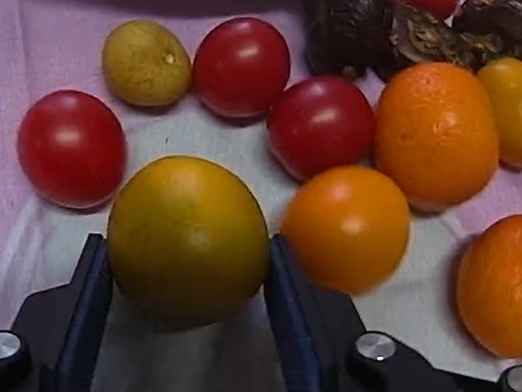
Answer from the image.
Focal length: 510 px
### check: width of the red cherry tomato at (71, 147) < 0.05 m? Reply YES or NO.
YES.

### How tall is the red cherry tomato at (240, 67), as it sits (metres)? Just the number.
0.025

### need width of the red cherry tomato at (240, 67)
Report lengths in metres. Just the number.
0.028

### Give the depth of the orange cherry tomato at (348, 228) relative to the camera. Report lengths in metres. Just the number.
0.119

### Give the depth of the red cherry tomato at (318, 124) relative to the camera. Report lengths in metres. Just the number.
0.139

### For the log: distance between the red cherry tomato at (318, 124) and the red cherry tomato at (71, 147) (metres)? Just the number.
0.067

